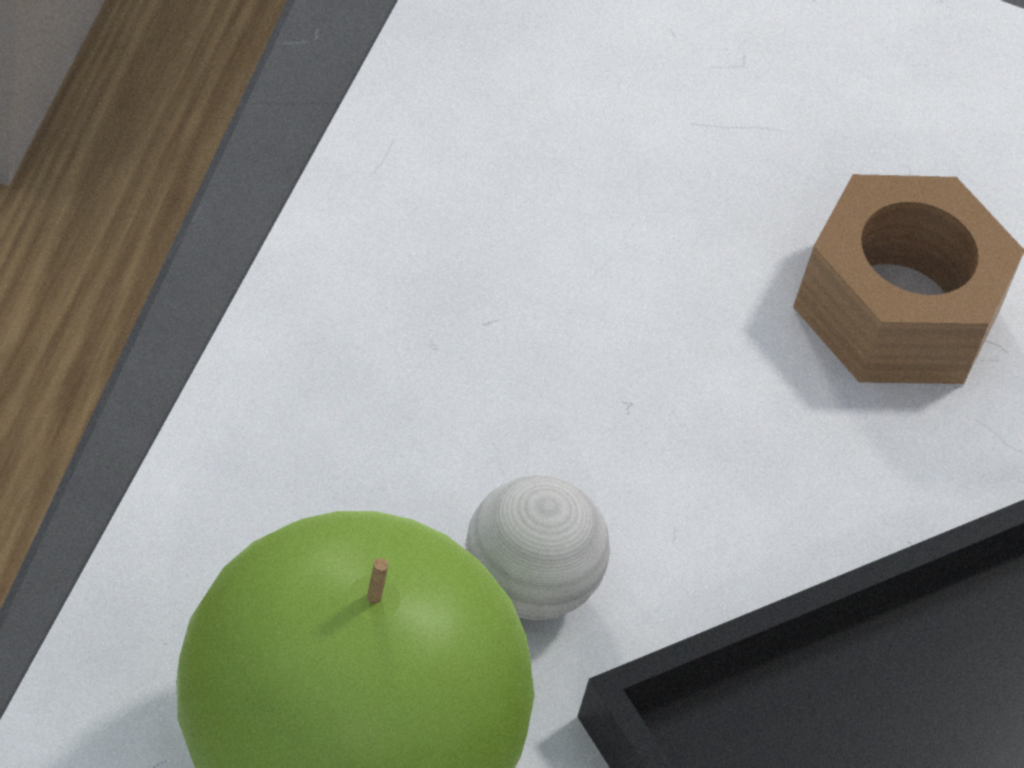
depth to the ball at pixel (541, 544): 64.4 centimetres.
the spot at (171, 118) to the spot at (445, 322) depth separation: 125.2 centimetres.
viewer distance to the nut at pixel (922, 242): 72.4 centimetres.
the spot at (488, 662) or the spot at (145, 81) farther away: The spot at (145, 81).
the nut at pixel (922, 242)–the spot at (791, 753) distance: 12.7 centimetres.
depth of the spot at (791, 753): 65.1 centimetres.
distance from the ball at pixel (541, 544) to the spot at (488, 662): 5.2 centimetres.
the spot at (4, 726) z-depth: 63.3 centimetres.
